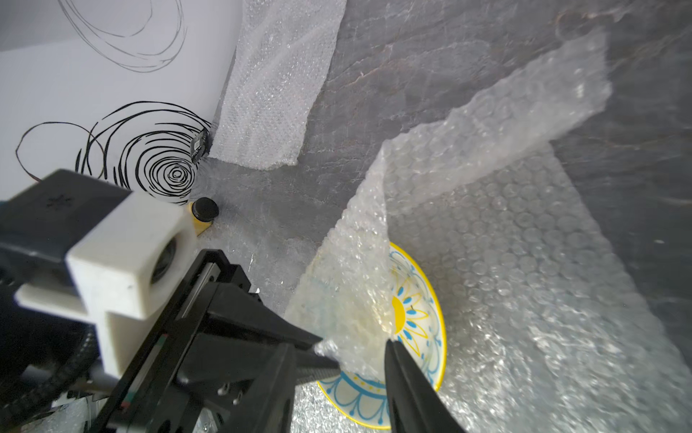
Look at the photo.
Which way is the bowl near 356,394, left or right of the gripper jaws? right
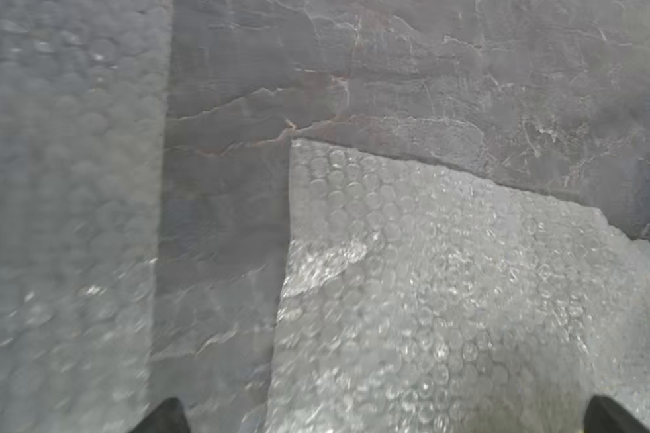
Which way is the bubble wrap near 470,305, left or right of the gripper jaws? right
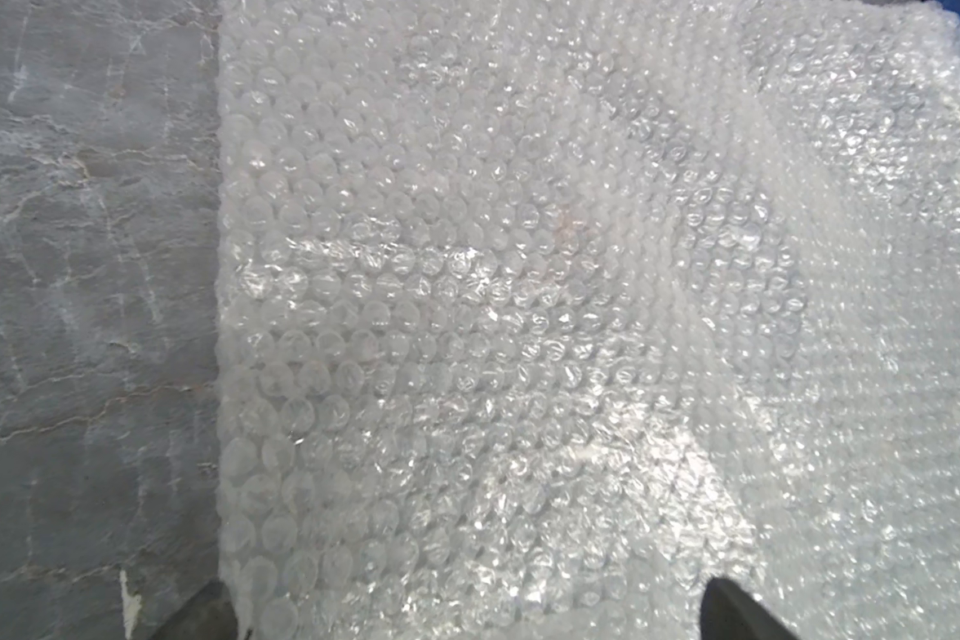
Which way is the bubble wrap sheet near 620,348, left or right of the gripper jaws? right
